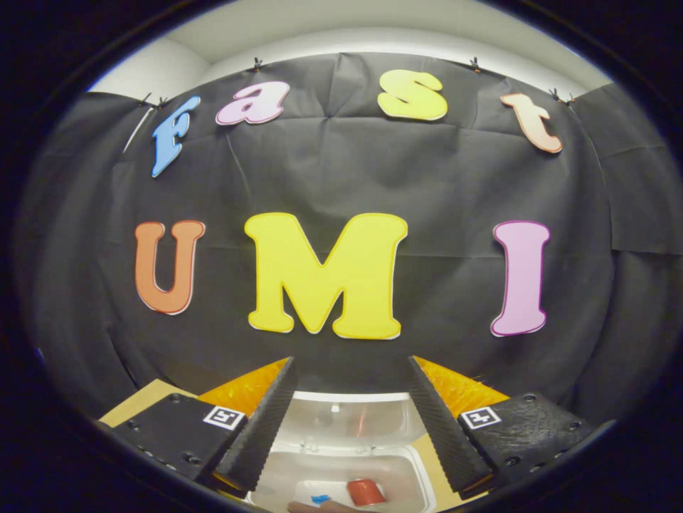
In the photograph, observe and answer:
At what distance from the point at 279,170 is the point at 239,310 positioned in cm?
38.0

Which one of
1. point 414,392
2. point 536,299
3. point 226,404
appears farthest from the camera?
point 536,299

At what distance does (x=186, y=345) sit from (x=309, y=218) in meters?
0.531

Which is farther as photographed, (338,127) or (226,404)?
(338,127)

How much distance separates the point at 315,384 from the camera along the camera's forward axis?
466 millimetres

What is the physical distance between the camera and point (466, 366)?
1.385 ft

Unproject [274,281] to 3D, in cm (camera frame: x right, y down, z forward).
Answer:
(-14.4, 5.9, 47.4)

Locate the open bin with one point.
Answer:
(417, 477)

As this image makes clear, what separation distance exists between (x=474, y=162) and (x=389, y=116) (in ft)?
0.806

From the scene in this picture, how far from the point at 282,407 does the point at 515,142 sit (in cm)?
72.3

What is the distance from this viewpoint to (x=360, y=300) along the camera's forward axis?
1.503 ft

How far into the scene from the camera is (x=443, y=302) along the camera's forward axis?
43.7 centimetres

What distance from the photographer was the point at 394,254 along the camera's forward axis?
452mm

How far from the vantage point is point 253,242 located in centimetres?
48.5

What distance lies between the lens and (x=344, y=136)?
0.476 m

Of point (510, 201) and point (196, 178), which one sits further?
point (196, 178)

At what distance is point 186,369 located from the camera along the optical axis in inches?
19.22

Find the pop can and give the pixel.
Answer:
(365,491)

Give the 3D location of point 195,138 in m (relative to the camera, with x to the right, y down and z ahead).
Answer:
(-0.466, -0.421, 0.511)
